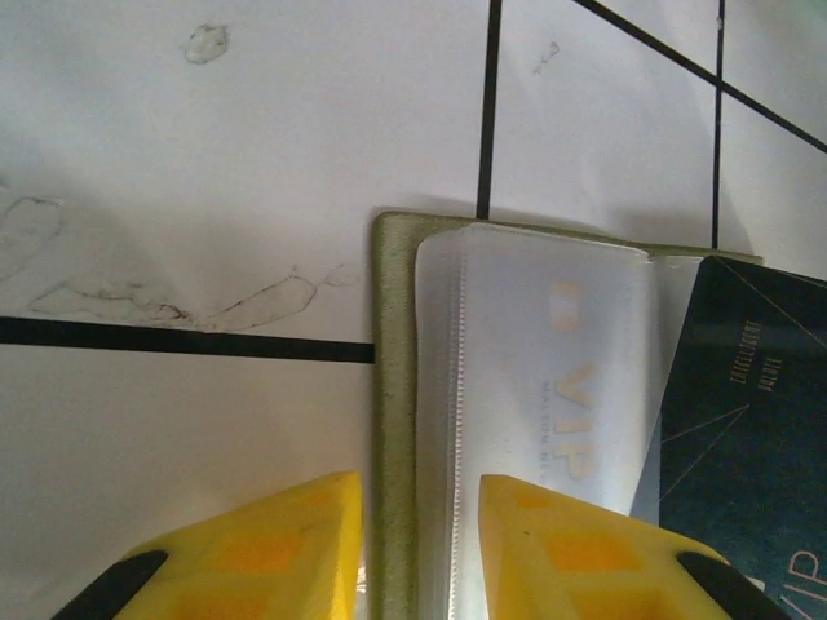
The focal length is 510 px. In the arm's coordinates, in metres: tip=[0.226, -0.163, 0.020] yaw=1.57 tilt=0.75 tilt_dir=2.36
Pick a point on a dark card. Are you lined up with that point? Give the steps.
Dark card: at (738, 426)
Spot straight below the gripper: (390, 485)
Gap right in the picture ~ 0.077 m
Gap up in the picture ~ 0.009 m
Picture right, in the arm's axes = (cos(yaw), sin(yaw)) = (cos(1.57), sin(1.57)) = (0.001, 1.000)
Picture up, in the arm's axes = (-sin(yaw), cos(yaw)) = (-1.000, 0.001)
Move = gap right * picture right + gap up * picture up = 0.077 * (0.001, 1.000) + 0.009 * (-1.000, 0.001) = (-0.009, 0.077) m
Goal = tip + move = (0.226, -0.163) + (-0.009, 0.077) = (0.217, -0.086) m
Distance to move = sqrt((-0.009)**2 + 0.077**2) = 0.078 m
Lined up (within 0.02 m)? 0.078 >= 0.02, so no
